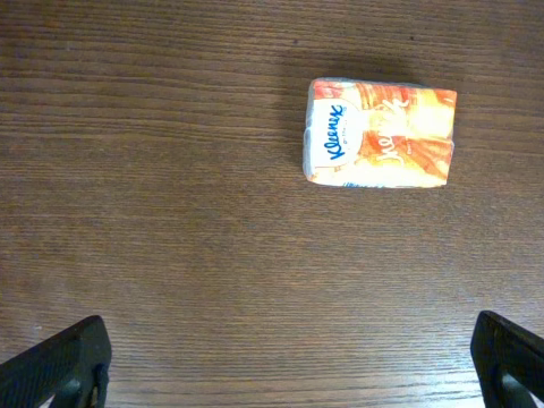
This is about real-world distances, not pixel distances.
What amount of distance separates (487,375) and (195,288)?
165 mm

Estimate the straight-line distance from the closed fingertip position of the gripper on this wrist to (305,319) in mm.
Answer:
131

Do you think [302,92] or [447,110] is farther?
[302,92]

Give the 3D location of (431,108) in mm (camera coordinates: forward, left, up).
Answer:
(181, -81, 48)

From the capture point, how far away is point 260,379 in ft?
0.733

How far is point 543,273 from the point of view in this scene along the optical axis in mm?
217

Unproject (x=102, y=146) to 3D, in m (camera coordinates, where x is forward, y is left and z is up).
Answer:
(0.211, 0.095, 0.032)

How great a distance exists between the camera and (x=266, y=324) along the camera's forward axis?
0.220 meters

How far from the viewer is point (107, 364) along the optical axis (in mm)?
99

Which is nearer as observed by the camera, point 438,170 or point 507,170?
point 438,170

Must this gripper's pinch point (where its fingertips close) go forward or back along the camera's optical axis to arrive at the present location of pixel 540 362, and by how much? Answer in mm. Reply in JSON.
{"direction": "back", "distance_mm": 27}

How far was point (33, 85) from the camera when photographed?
0.209 m

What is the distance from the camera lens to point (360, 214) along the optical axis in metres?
0.214

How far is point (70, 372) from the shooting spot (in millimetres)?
82

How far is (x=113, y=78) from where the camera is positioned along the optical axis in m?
0.208

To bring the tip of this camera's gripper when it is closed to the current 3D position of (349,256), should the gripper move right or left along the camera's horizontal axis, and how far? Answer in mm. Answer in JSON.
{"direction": "right", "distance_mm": 42}

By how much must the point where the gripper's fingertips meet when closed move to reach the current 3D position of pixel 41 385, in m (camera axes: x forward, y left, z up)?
(-0.022, 0.049, -0.001)

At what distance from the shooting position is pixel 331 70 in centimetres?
20.7

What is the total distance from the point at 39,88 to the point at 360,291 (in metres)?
0.216

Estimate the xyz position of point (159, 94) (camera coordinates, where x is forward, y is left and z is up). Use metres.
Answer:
(0.209, 0.062, 0.061)

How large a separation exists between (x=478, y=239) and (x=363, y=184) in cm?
8.8

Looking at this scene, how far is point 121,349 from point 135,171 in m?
0.105

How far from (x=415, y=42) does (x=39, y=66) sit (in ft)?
0.690

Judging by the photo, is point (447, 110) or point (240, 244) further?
point (240, 244)
